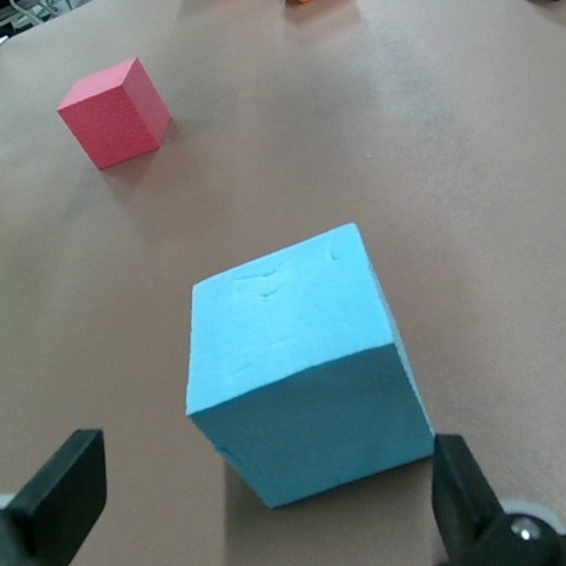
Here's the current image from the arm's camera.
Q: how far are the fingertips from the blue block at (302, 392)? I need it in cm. Approximately 2.0 cm.
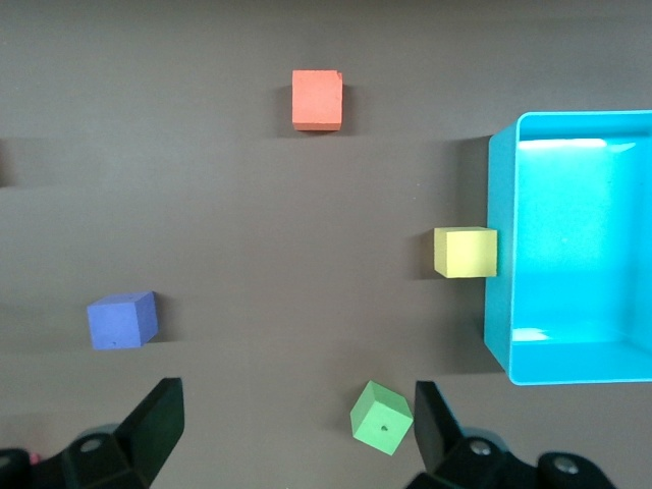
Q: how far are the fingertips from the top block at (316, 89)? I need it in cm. Approximately 39.0 cm.
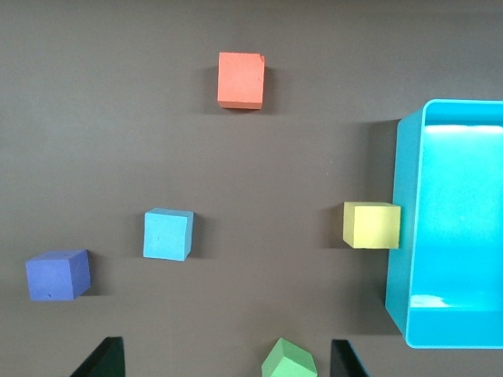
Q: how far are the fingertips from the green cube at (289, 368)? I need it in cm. Approximately 39.1 cm.
